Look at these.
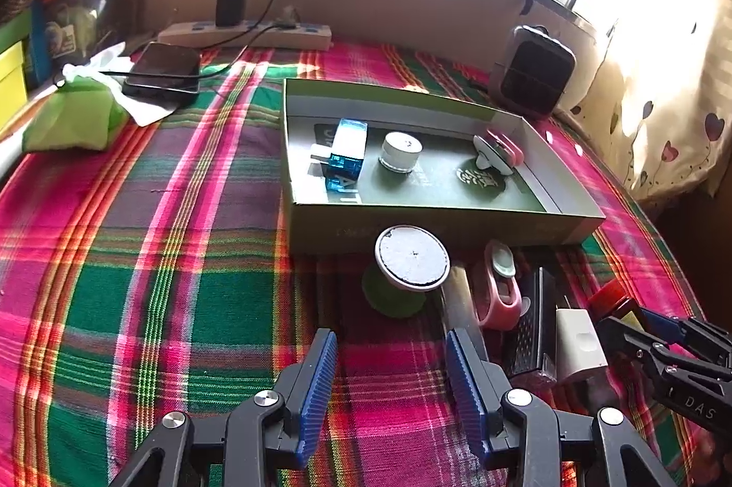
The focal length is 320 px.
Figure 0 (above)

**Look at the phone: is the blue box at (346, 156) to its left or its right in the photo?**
right

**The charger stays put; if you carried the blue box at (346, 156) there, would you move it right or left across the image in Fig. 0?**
left

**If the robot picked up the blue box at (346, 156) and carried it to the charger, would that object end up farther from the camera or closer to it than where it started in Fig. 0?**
farther

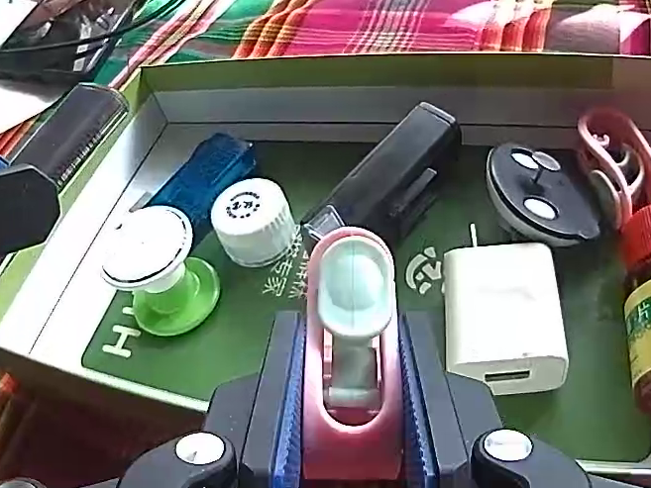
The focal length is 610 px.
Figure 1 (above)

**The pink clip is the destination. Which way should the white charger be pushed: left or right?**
left

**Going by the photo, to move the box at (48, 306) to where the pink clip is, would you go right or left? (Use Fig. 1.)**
right

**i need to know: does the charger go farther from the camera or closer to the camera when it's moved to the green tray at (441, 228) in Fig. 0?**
closer

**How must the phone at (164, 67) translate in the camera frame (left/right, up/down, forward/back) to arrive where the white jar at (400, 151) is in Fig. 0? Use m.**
right 0.227, then down 0.111, then back 0.004

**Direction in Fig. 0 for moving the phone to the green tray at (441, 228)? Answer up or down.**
down

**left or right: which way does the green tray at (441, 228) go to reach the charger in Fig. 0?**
left

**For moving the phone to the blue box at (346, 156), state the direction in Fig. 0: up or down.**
down

